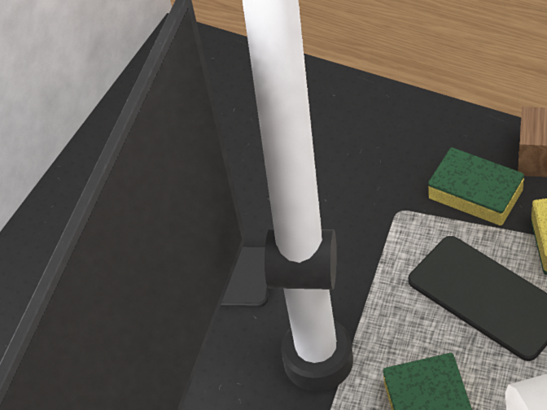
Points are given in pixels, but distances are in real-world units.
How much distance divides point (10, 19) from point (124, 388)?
19.82 inches

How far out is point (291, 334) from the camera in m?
1.21

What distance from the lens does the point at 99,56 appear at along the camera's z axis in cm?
144.9

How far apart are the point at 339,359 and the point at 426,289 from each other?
13.2cm

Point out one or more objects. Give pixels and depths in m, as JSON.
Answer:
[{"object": "block", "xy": [545, 141], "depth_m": 1.298}, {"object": "sponge", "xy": [476, 185], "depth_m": 1.304}, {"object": "phone", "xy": [490, 298], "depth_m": 1.239}]

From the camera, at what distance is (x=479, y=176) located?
1.31 m

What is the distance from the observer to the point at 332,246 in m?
1.07

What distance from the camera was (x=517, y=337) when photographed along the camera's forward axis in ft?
3.97

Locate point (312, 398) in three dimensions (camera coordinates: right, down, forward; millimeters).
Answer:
(38, 189, 1206)

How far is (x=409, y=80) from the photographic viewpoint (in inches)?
104.49

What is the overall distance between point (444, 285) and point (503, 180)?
13.8cm

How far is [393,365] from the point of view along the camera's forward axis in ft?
3.88

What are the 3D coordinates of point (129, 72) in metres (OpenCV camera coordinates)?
(-0.176, -0.161, 1.504)

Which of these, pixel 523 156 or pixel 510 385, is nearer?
pixel 510 385

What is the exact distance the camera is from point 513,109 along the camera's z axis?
8.437 ft

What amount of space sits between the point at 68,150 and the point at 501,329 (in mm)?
547
